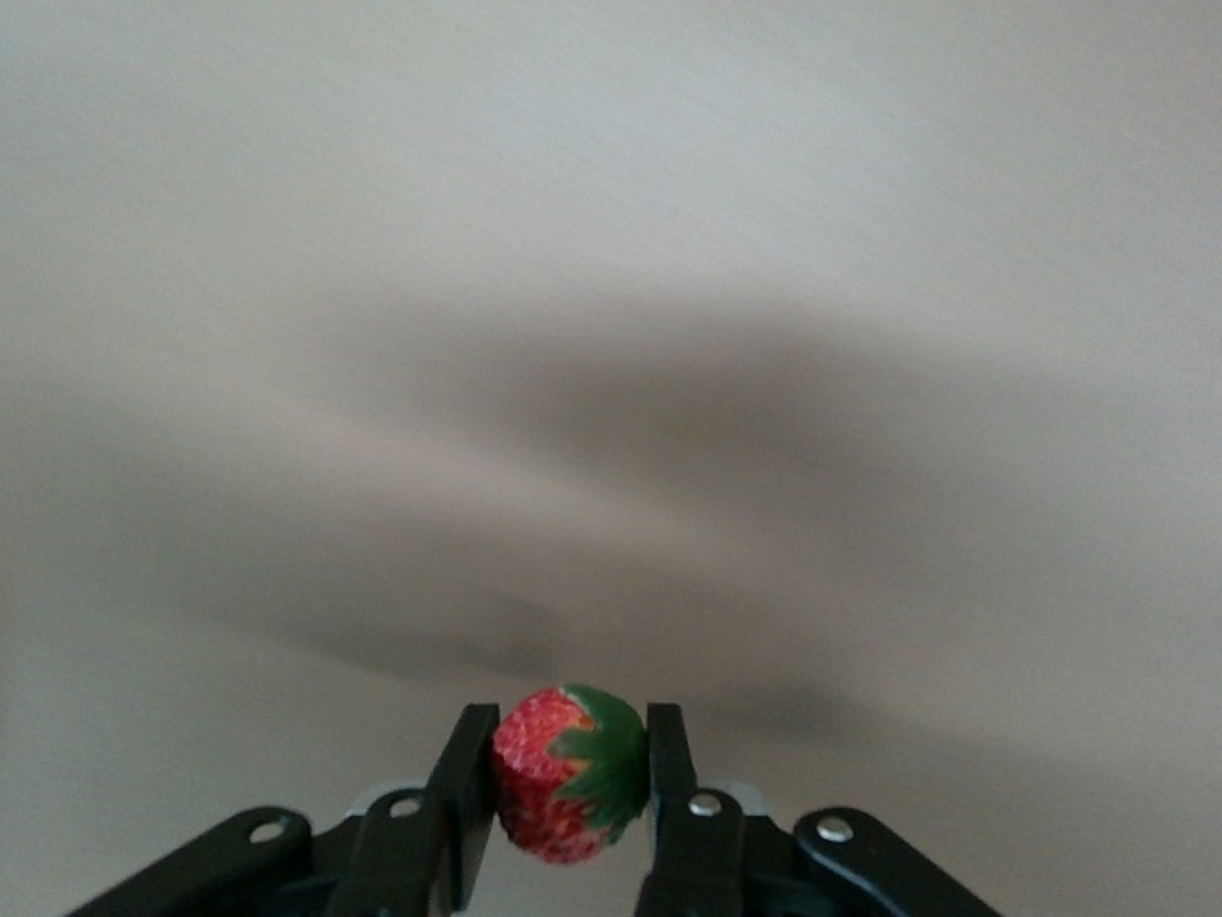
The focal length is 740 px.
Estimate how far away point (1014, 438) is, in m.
0.163
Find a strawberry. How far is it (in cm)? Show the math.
Location: (554, 772)
Endpoints: (570, 684), (570, 862)
Span in pixels = 862 - 684 = 178 px
Real span ~ 3.1 cm
Depth = focal length * real span / span in pixels = 740 * 3.1 / 178 = 12.9 cm
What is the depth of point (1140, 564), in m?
0.168
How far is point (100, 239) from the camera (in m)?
0.173
